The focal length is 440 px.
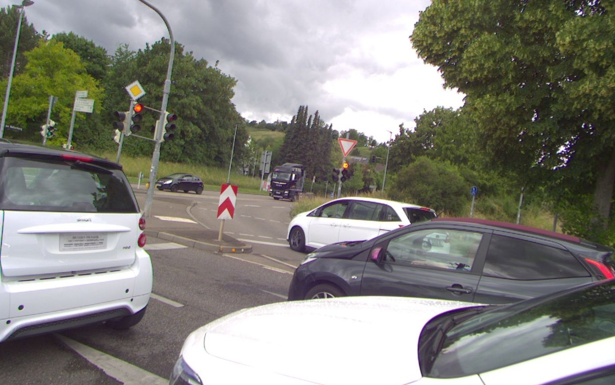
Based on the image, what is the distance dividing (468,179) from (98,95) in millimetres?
41236

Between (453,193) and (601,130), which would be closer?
(601,130)

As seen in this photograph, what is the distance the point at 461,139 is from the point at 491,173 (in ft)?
76.4

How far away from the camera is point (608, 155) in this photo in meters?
10.9

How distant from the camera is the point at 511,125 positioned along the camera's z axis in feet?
35.0

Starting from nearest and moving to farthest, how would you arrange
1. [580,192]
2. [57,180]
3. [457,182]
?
[57,180] → [580,192] → [457,182]

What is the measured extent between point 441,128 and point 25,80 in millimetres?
43432

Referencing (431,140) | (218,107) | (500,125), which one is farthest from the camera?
(218,107)

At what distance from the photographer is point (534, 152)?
1282 centimetres

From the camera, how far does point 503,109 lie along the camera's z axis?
1015cm

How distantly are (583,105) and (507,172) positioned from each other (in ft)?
13.6

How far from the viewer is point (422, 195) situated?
26585 millimetres

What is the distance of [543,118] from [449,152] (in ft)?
78.8

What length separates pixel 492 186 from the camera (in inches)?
1318

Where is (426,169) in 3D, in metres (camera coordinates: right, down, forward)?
(7.56, -1.41, 28.12)

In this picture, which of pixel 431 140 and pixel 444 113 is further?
pixel 444 113

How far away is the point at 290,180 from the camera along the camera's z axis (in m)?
44.5

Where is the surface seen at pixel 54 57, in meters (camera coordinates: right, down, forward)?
(-28.20, -14.40, 47.81)

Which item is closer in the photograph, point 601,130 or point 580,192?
point 601,130

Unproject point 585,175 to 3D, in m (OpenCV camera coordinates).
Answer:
(7.29, -0.42, 11.64)

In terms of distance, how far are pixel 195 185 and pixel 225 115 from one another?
32.7 metres

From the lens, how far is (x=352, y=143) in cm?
1852

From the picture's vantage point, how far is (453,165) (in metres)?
28.7
